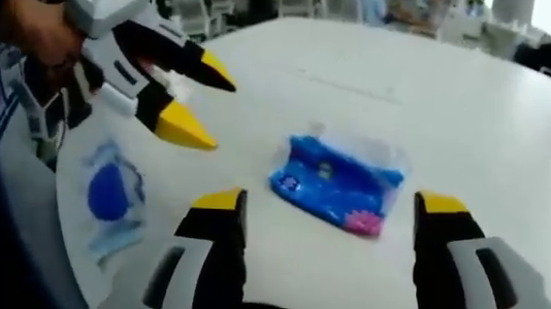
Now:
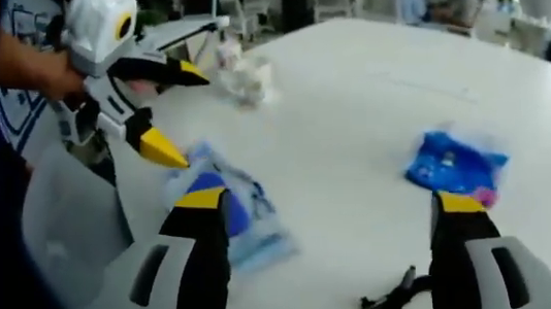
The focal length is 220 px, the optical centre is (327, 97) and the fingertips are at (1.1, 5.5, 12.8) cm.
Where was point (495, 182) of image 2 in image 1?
[385, 206]
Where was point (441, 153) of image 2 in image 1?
[314, 163]
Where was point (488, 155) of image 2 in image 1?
[376, 170]
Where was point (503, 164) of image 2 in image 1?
[396, 183]
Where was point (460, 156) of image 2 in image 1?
[338, 168]
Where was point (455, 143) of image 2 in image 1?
[331, 152]
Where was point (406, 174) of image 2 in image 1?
[270, 183]
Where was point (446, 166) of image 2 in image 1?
[322, 179]
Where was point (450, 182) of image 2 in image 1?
[323, 200]
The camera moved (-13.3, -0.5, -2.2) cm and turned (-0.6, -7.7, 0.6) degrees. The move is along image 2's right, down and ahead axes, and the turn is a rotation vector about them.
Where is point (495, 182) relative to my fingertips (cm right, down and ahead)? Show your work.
Same point in image 1: (385, 206)
Lens distortion: too large to triangulate
Depth ~ 20.3 cm
Right of the camera ~ 21.6 cm
Down from the camera ~ 11.0 cm
Offset = (right, down, depth) - fingertips = (21.6, 11.0, 20.3) - (1.1, 5.5, 12.8) = (20.5, 5.5, 7.5) cm
Between the fingers? no
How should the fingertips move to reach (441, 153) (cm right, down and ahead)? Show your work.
Same point in image 1: (314, 163)
Lens distortion: too large to triangulate
Depth ~ 25.6 cm
Right of the camera ~ 15.1 cm
Down from the camera ~ 7.5 cm
Offset = (right, down, depth) - fingertips = (15.1, 7.5, 25.6) - (1.1, 5.5, 12.8) = (14.0, 2.0, 12.8) cm
Between the fingers? no
